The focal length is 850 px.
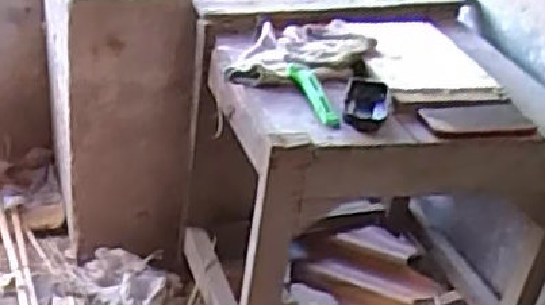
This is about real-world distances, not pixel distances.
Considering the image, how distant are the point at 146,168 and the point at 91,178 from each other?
0.122m

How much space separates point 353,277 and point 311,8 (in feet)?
1.561

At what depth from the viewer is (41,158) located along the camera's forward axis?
1747mm

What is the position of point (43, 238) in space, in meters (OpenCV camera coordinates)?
(-0.412, 0.154, 1.507)

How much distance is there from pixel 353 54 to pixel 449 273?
19.00 inches

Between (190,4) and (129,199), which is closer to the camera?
(190,4)

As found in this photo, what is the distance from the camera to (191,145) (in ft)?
4.446

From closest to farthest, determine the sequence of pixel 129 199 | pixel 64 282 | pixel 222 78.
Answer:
pixel 222 78, pixel 64 282, pixel 129 199

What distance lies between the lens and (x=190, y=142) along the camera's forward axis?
137.5cm

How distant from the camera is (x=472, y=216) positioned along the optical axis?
4.826 feet

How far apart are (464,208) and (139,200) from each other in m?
0.555

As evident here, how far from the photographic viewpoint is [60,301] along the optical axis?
132.1cm

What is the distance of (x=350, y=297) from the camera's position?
1470 millimetres

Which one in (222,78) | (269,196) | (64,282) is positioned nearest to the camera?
(269,196)

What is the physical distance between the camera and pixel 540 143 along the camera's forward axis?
1054mm

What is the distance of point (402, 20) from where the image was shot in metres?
1.322

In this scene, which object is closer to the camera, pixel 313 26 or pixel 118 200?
pixel 313 26

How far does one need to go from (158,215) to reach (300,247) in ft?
0.854

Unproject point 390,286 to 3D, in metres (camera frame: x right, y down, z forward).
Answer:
(0.199, 0.230, 1.478)

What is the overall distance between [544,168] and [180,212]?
2.047ft

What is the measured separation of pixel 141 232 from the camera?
5.036 feet

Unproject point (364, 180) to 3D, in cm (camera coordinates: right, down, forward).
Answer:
(11.0, 3.4, 105.1)
